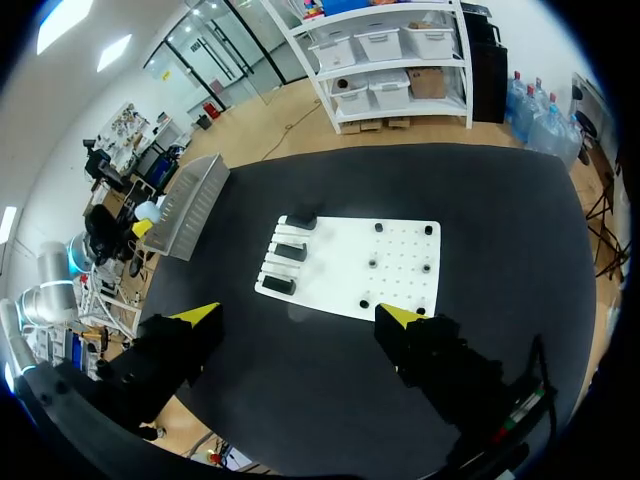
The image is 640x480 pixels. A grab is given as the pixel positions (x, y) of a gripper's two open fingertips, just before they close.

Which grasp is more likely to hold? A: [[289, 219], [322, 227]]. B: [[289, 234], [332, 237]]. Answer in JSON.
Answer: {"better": "A", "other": "misses"}

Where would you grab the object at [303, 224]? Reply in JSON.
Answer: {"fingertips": [[295, 209], [313, 241]]}

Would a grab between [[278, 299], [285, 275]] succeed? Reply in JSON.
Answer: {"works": true}

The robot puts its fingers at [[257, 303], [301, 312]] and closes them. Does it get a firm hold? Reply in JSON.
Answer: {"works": false, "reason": "misses"}

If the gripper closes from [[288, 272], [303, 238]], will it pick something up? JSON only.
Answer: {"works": true}

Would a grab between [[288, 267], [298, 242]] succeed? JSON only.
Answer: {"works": true}

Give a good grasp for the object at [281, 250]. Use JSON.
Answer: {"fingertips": [[291, 266], [297, 244]]}

